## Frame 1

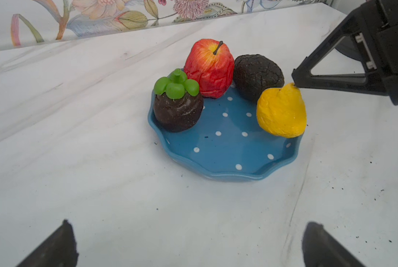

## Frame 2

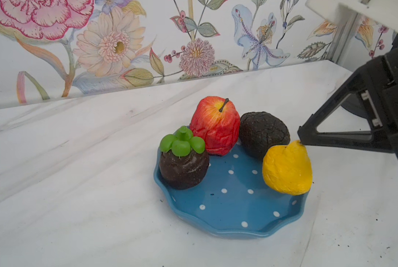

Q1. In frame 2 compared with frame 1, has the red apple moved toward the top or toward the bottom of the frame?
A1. toward the bottom

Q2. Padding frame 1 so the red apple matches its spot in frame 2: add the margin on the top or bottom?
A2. top

